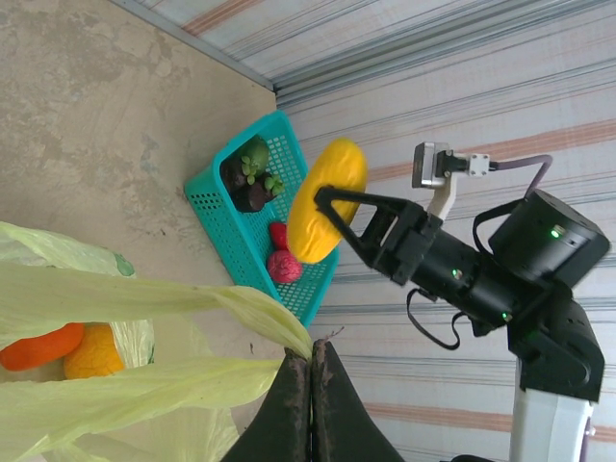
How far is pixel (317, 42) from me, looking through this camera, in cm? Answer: Roughly 77.6cm.
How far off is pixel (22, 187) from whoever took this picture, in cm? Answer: Roughly 40.0cm.
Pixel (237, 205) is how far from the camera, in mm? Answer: Pixel (237, 205) sits about 685mm away.
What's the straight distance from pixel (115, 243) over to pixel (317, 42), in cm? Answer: Around 56.9cm.
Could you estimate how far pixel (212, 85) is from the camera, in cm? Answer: Estimated at 69.3cm.
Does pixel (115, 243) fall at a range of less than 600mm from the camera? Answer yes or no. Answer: Yes
